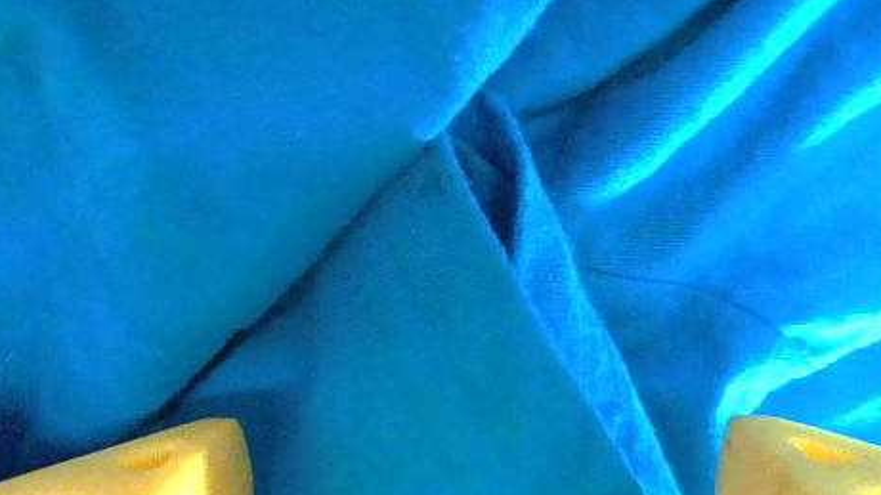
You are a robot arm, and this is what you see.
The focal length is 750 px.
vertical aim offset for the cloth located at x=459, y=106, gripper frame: Up by 42 millimetres.
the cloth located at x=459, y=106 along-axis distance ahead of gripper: 11 millimetres.
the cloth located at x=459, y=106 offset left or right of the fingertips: Left by 3 millimetres.
